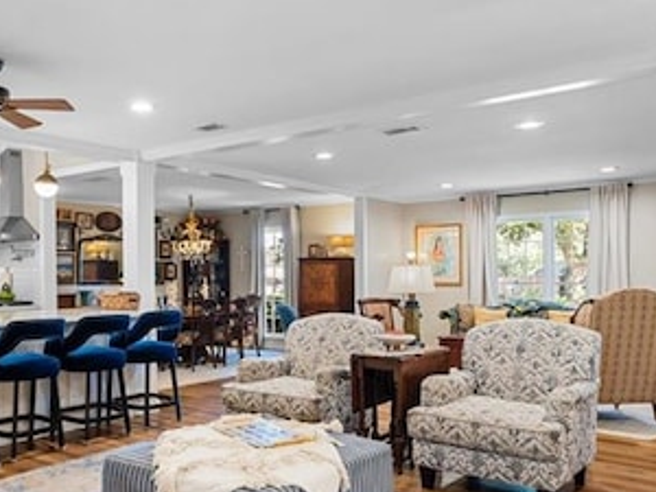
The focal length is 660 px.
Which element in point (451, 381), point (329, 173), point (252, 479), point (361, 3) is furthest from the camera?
point (329, 173)

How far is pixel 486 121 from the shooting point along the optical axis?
5510 mm

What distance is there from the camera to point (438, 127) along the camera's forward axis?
5.71m

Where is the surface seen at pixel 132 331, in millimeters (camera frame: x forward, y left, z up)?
(5314, 1628, -710)

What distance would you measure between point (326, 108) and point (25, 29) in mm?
2304

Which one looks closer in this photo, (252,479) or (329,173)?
(252,479)

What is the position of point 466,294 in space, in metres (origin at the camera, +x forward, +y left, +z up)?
(10.15, -2.06, -0.75)

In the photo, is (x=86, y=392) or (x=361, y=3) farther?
(x=86, y=392)

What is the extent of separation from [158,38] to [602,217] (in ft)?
23.7

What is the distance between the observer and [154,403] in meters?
6.09

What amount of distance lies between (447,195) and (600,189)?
2112 mm

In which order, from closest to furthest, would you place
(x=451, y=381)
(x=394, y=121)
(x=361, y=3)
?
(x=361, y=3)
(x=451, y=381)
(x=394, y=121)

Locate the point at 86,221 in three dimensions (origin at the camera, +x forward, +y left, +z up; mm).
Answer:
(10102, 3805, 367)

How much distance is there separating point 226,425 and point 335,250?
811 centimetres

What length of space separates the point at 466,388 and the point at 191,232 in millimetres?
6384

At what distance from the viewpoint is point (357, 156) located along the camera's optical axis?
22.8 ft

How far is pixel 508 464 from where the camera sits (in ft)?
11.6

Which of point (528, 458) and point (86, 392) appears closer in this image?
point (528, 458)

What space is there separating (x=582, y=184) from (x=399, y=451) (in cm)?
604

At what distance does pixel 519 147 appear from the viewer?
663 cm

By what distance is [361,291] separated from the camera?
31.9 ft

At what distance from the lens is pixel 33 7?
299 cm

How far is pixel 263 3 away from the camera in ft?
10.1
